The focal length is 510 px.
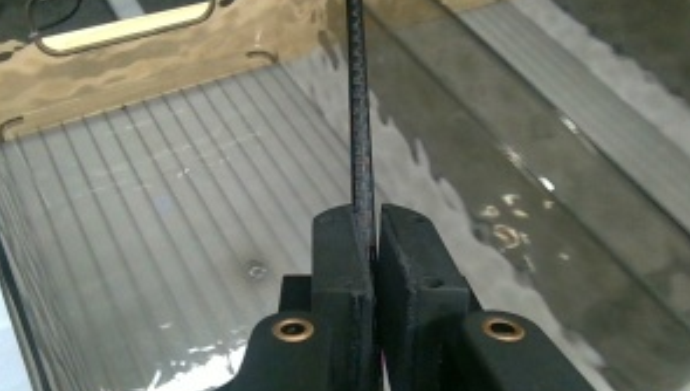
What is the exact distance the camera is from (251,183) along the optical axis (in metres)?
0.241

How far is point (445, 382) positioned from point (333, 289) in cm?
2.2

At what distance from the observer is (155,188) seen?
23.1 centimetres

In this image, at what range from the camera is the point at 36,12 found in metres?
0.212

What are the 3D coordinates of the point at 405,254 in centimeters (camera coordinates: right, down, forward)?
(1.0, 1.0, 8.7)

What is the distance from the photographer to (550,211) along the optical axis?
0.169 meters

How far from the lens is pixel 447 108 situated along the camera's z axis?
0.193 m

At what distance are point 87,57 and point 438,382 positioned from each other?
0.759 feet

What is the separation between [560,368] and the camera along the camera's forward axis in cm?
6.3

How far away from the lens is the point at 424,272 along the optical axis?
0.081 meters

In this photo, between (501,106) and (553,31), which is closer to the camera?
(501,106)

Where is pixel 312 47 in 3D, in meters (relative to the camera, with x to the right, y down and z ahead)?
(-0.018, -0.081, 0.282)

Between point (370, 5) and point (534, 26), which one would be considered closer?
point (370, 5)

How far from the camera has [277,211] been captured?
0.234m

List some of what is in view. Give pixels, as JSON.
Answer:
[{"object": "chopstick", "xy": [359, 111]}]

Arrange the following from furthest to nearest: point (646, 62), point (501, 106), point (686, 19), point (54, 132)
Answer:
point (646, 62) → point (686, 19) → point (54, 132) → point (501, 106)

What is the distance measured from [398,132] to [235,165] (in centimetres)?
8.1

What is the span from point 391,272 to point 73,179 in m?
0.192
